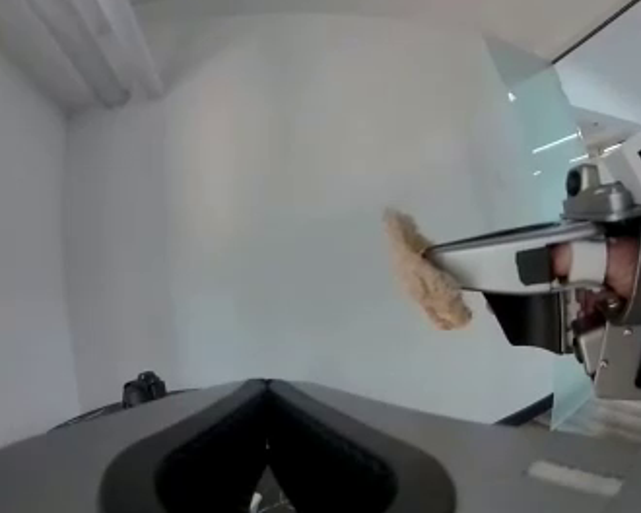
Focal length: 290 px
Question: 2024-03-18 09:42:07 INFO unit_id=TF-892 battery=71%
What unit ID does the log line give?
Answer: The unit ID in the log line is TF-892.

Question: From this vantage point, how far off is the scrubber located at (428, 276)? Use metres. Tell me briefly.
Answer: Measured from the camera, the scrubber located at (428, 276) is 0.168 metres away.

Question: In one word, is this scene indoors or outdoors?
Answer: Indoors

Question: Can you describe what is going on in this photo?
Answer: A gripper reaching in from the right holds a rough tan object in front of a pale, blank wall. Part of a hand can be seen on the device at the right, and a clear glass panel stands behind it. Dark and grey gripper parts fill the bottom of the view.

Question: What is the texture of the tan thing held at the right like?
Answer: It looks rough and fuzzy.

